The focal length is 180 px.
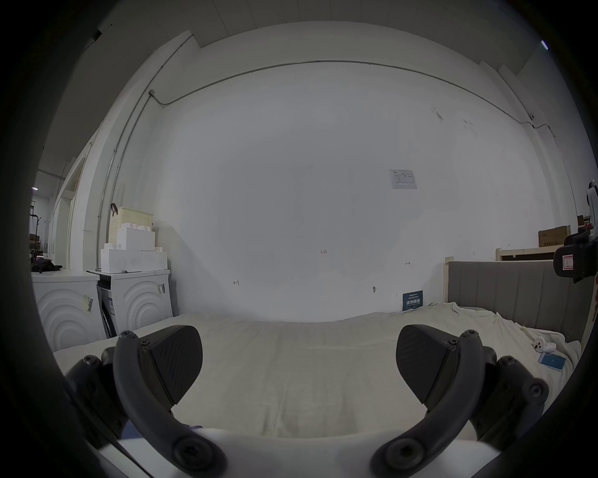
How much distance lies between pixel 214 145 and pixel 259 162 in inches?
21.97

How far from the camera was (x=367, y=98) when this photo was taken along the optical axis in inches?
49.83

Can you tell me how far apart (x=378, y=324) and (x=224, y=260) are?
113.2 cm

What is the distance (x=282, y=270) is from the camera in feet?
3.915

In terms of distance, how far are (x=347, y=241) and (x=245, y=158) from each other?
103.8 centimetres

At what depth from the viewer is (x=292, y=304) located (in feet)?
3.804

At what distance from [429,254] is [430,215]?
0.305m

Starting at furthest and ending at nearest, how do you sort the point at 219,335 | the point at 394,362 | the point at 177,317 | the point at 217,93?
the point at 217,93, the point at 177,317, the point at 219,335, the point at 394,362

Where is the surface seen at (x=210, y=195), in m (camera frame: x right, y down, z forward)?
(-0.736, -0.363, 1.314)

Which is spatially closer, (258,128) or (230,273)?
(230,273)

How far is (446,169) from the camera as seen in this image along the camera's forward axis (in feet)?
3.660

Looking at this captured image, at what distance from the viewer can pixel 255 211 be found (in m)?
1.255

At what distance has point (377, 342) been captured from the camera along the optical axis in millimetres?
671

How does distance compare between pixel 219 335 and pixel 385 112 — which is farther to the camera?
pixel 385 112

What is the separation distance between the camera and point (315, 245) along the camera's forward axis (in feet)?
3.894

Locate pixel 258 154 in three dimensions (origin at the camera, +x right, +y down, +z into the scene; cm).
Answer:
(-33.3, -68.9, 130.1)

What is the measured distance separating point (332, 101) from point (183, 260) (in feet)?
6.408

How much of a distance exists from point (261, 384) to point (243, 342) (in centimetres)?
35.7

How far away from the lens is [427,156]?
3.770ft

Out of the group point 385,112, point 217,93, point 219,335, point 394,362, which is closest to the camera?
point 394,362

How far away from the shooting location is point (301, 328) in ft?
3.151

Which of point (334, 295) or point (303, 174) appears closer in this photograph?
point (334, 295)

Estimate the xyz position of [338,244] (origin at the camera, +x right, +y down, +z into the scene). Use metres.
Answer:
(0.263, 0.031, 1.171)
